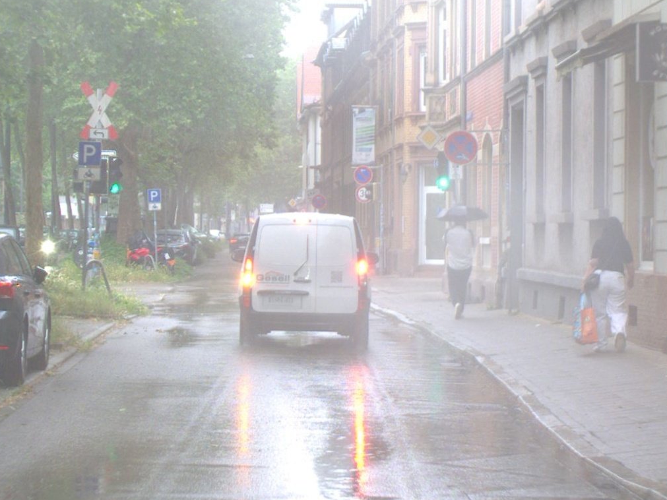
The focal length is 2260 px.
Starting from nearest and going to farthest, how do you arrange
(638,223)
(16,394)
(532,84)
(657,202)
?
1. (16,394)
2. (638,223)
3. (657,202)
4. (532,84)

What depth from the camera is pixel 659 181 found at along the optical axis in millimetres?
28177

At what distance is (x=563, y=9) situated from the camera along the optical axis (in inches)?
1406

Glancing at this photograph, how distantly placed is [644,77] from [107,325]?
9.35 metres

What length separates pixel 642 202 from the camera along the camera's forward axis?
28.6 metres

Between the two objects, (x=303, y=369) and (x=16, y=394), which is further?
(x=303, y=369)

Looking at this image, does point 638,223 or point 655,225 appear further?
point 655,225

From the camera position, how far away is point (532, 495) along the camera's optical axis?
522 inches

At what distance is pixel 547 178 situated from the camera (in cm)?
3826

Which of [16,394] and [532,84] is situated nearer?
[16,394]

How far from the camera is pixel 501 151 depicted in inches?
1801

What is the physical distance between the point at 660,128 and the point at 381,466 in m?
5.65

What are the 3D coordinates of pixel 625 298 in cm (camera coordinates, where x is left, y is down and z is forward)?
(-339, 56, 2631)

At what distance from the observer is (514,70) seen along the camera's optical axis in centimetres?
4359

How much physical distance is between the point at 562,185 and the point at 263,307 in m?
9.18

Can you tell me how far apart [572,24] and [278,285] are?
825cm

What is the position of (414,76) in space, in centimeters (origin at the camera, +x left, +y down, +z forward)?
(-266, -565, 7406)

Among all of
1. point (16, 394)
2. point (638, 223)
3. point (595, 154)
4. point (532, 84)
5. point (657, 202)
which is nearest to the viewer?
point (16, 394)

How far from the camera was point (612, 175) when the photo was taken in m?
31.0

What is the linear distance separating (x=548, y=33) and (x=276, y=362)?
10891 millimetres

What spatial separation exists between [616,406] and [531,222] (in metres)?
21.1

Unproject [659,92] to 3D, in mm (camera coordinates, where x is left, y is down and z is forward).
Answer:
(-4040, -1946, 28163)

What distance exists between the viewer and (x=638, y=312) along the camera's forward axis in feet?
86.2
